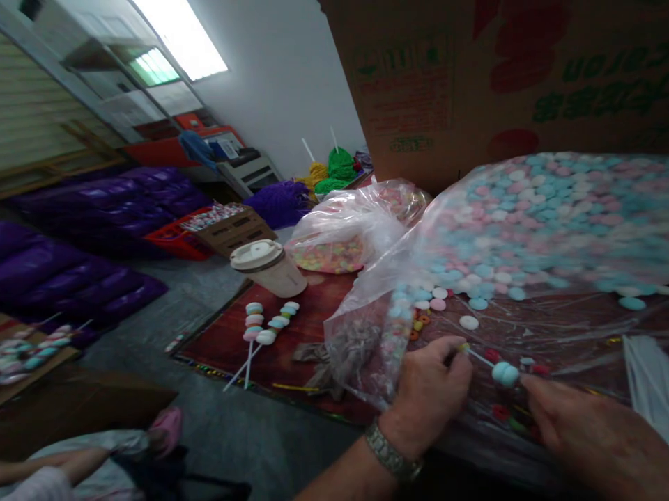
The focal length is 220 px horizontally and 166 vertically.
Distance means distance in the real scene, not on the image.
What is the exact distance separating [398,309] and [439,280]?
9.6cm

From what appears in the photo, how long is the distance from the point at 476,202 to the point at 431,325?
0.31 metres

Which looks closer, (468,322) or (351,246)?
(468,322)

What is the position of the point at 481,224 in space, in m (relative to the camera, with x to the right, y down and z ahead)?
(0.270, -0.064, 0.367)

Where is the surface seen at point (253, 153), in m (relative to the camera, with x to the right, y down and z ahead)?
(-0.755, -1.245, 2.370)

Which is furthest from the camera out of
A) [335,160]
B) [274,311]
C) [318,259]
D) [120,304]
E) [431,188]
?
[335,160]

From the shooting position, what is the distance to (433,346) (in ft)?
0.74

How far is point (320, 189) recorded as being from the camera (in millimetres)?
1842

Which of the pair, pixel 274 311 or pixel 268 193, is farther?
pixel 268 193

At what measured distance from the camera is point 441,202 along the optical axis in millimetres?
404

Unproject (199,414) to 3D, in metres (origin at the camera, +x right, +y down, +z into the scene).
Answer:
(-0.494, 0.823, 0.968)

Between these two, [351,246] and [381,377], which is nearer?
[381,377]

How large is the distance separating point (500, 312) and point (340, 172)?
1.78m

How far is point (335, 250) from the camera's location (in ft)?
1.72

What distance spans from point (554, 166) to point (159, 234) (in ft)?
8.14

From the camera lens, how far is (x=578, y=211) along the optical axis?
1.019 ft

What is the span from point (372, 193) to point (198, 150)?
2.00 meters

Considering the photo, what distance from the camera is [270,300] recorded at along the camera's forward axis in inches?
19.33

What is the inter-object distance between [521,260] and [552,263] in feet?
0.15

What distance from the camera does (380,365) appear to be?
0.30 metres

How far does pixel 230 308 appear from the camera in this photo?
502 millimetres

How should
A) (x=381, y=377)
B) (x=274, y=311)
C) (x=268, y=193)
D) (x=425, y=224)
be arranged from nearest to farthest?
(x=381, y=377) → (x=425, y=224) → (x=274, y=311) → (x=268, y=193)

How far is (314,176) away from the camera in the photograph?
78.80 inches
